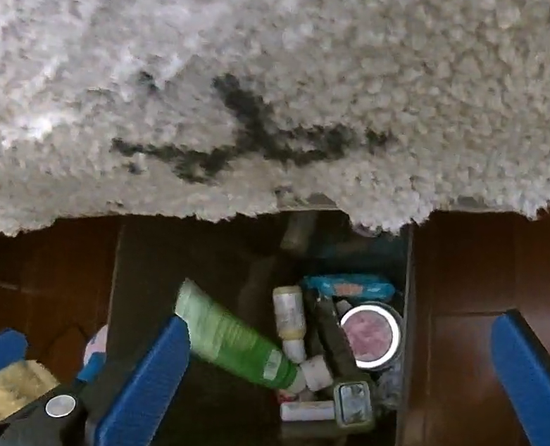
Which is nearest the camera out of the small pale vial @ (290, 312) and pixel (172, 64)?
Pixel (172, 64).
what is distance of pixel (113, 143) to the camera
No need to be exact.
15 cm.
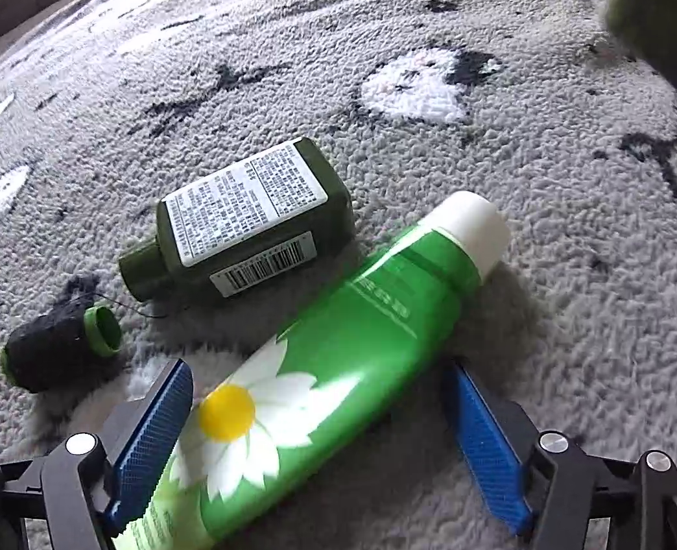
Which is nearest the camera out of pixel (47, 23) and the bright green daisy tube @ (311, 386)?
The bright green daisy tube @ (311, 386).
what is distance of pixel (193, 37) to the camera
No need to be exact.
28 cm.
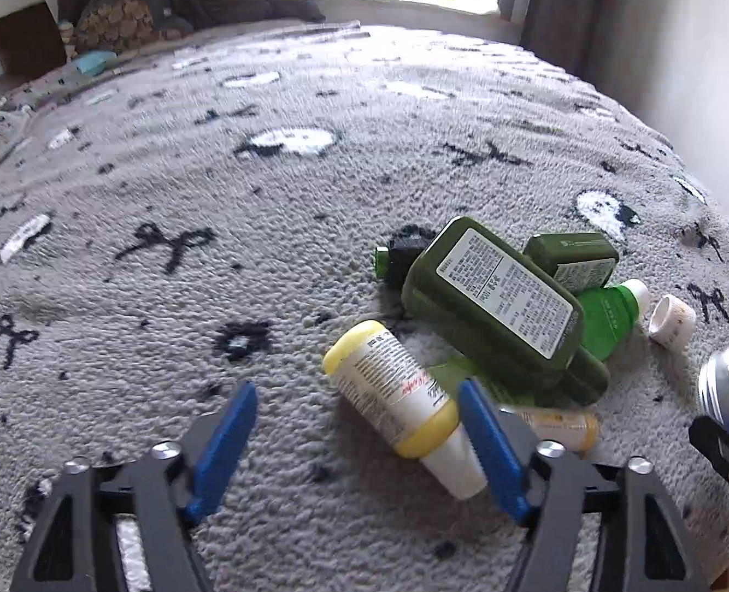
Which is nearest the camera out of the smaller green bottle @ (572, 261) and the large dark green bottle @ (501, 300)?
The large dark green bottle.
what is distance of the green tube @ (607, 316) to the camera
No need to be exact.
16 cm.
